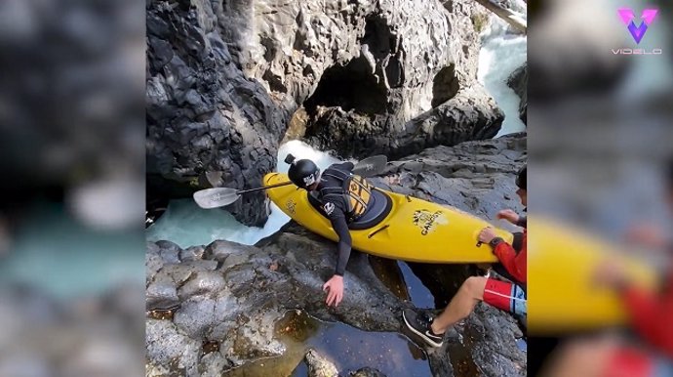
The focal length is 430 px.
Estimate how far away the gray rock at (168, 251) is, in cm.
185.4
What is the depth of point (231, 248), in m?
1.879
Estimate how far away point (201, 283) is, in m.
1.616
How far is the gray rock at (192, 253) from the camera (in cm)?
186.7
